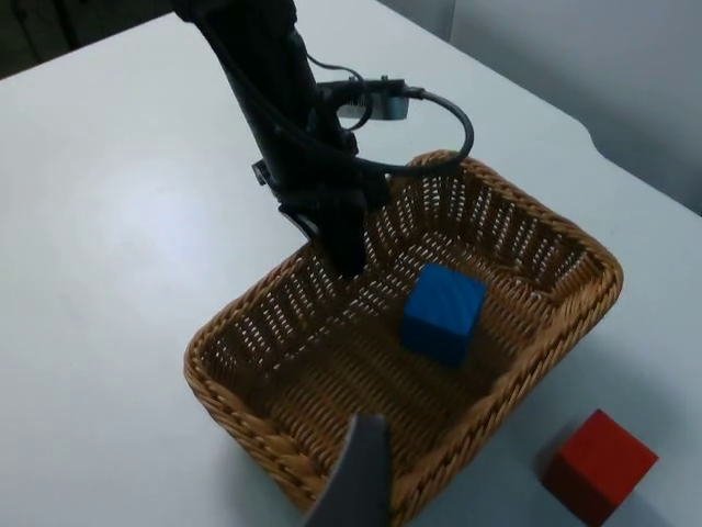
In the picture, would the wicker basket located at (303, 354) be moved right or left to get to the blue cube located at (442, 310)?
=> right
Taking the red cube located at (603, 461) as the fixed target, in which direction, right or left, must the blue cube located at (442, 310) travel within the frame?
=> right
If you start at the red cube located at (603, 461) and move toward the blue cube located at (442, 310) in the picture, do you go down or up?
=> up
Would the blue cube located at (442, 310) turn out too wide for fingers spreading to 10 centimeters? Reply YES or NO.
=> NO
